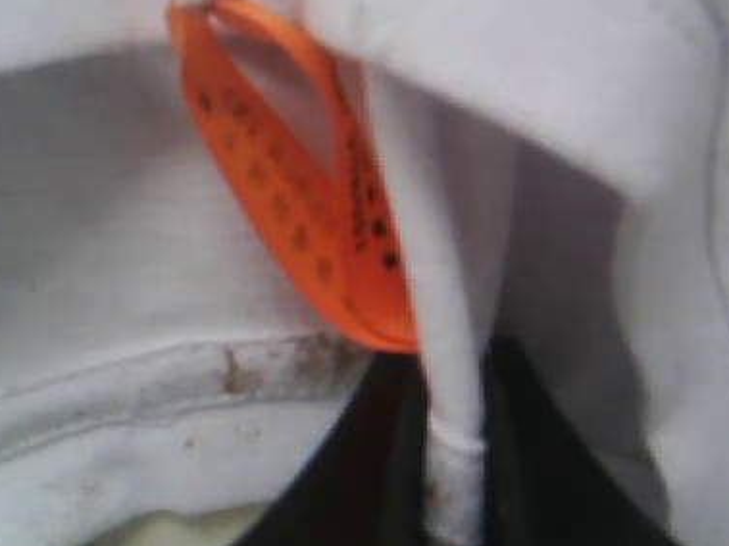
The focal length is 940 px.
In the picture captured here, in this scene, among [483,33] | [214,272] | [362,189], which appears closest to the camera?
[483,33]

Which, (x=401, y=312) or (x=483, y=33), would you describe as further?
(x=401, y=312)

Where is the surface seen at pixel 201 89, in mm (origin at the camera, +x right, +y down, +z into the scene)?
(-19, -21, 110)

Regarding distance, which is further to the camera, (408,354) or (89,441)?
(89,441)

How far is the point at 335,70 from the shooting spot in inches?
3.90

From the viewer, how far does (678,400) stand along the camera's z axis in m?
0.121

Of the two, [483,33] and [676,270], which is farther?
[676,270]

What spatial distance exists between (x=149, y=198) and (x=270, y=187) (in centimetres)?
2.1

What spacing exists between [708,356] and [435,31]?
0.062 meters

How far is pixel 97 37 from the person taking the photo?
0.112 meters

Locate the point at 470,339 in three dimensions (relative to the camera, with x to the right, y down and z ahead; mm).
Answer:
(11, 7, 102)

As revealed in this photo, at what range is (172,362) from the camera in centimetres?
13.1

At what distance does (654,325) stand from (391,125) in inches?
1.87

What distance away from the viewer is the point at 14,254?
0.419ft

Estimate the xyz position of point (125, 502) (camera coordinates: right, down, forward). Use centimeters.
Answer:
(-3.2, 3.1, 13.7)

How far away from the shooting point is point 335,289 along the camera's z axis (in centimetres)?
10.9

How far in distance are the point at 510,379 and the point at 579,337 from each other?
0.022 meters

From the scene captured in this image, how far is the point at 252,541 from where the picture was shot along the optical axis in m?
0.078

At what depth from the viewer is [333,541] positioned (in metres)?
0.077

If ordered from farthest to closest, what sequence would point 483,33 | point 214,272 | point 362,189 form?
point 214,272 → point 362,189 → point 483,33

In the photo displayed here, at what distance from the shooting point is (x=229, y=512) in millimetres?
137

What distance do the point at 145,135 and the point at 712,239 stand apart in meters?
0.073
